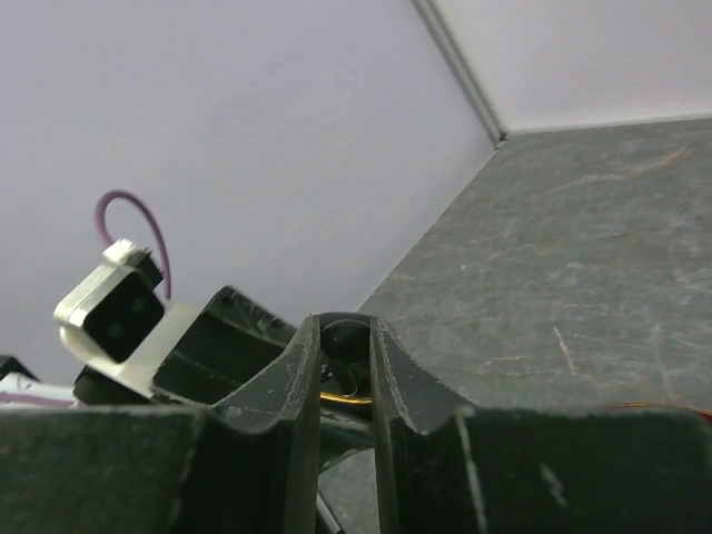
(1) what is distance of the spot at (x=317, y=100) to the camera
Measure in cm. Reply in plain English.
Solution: The distance between the lens and the spot at (x=317, y=100) is 75.2cm.
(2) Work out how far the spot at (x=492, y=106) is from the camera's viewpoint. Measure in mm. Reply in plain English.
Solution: The depth of the spot at (x=492, y=106) is 894mm.
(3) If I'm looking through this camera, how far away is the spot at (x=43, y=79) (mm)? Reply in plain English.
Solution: The camera is separated from the spot at (x=43, y=79) by 572mm.
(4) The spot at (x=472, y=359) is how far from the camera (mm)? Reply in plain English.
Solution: The distance from the camera to the spot at (x=472, y=359) is 548mm.
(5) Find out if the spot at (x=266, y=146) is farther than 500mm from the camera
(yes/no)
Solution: Yes.
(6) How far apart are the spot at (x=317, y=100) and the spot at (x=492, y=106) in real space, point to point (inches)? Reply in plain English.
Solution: The actual distance between the spot at (x=317, y=100) and the spot at (x=492, y=106) is close to 14.9in.
